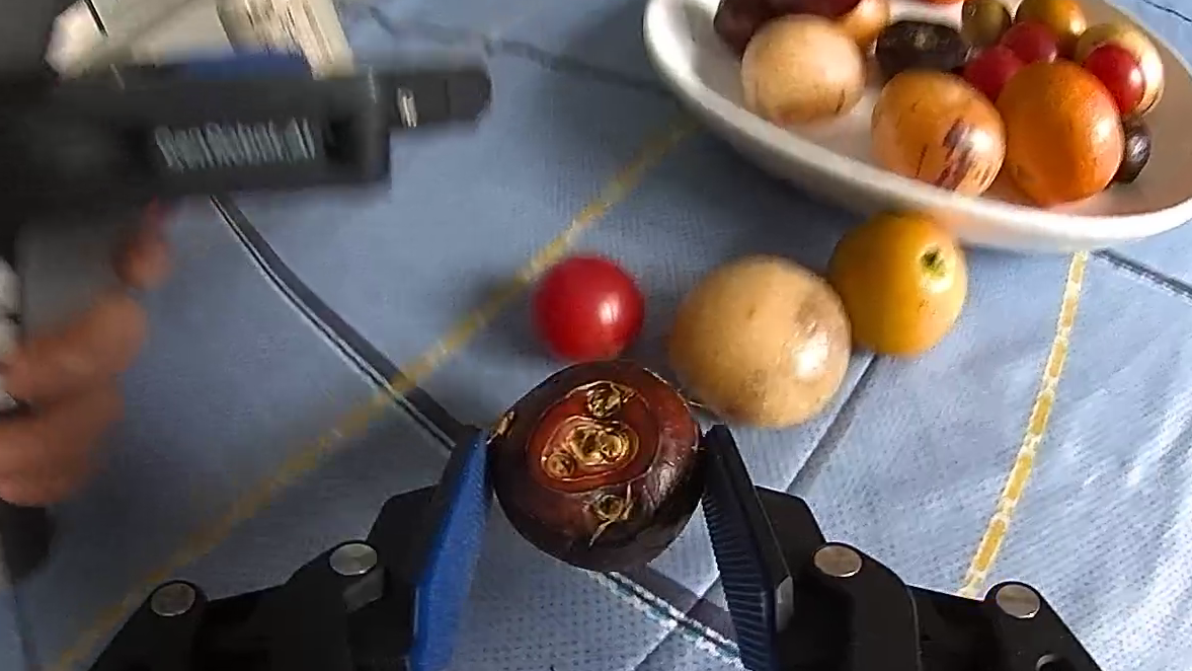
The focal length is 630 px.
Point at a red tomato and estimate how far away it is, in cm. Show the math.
Position in the image: (587, 306)
Opposite edges: (531, 308), (645, 308)
Apparent size = 645 − 531 = 114 px
Actual size ≈ 3.0 cm
Depth = focal length × actual size ÷ apparent size = 630 × 3.0 ÷ 114 = 16.6 cm
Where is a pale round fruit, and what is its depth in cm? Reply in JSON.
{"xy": [760, 343], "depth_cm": 13.6}
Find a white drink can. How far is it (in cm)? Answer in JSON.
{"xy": [280, 9], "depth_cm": 28.1}
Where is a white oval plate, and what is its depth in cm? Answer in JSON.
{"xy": [680, 14], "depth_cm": 25.6}
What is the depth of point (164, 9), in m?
0.912
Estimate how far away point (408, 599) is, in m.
0.072
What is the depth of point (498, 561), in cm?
13.8
